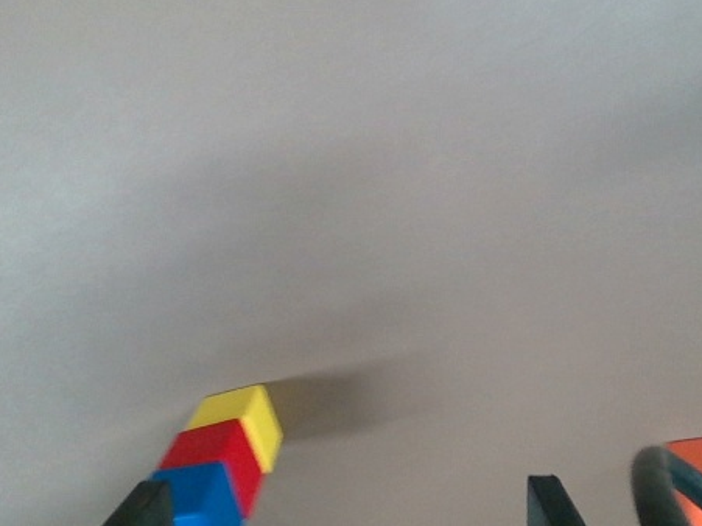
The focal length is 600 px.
viewer distance to the blue block located at (207, 517): 33.3 cm
forward distance from the fingertips along the gripper's pointing direction to the yellow block located at (249, 405): 26.8 cm
the red block located at (221, 442) camera range: 39.3 cm
TCP correction for the blue block located at (207, 517): 8.9 cm to the left, 9.8 cm down
